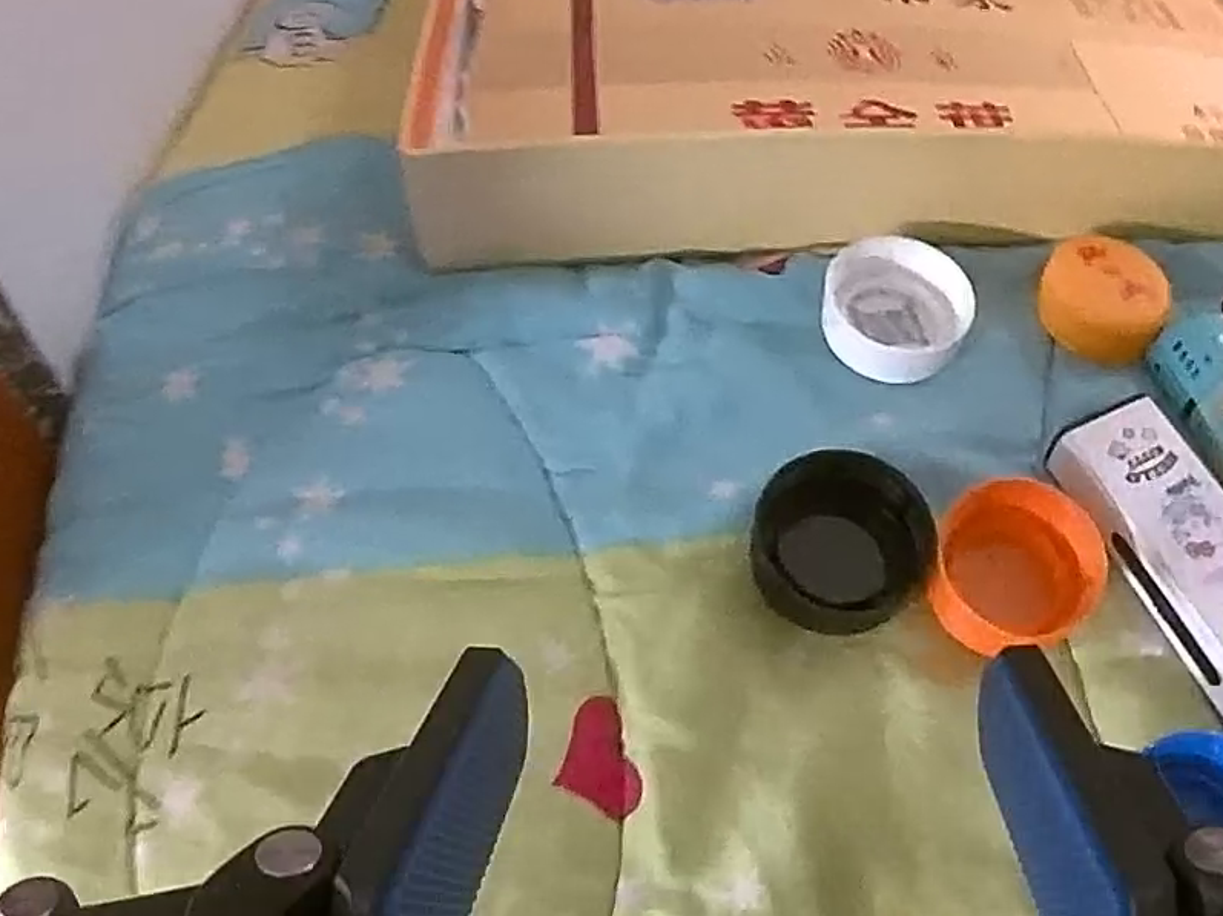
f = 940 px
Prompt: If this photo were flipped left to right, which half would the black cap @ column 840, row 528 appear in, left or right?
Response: Left.

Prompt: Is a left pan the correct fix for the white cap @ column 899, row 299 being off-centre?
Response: No.

